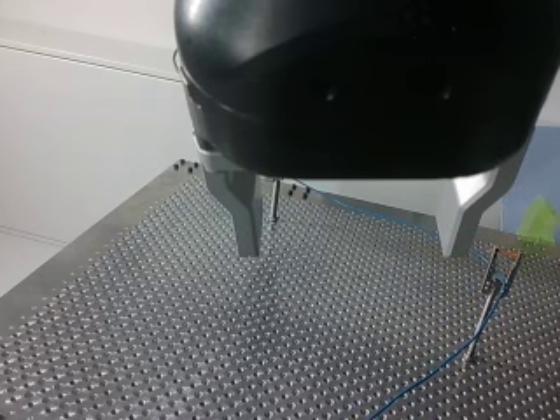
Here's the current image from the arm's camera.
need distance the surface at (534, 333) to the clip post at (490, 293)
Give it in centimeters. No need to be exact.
It comes to 17 cm.
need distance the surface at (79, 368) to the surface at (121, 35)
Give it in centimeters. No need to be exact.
It comes to 147 cm.
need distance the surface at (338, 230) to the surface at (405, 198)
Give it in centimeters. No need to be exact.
It comes to 63 cm.
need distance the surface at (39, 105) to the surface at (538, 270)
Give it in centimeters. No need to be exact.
It comes to 155 cm.
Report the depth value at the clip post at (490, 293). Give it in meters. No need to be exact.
Somewhere near 0.63 m.
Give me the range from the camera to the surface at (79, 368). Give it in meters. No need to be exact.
Approximately 0.60 m.
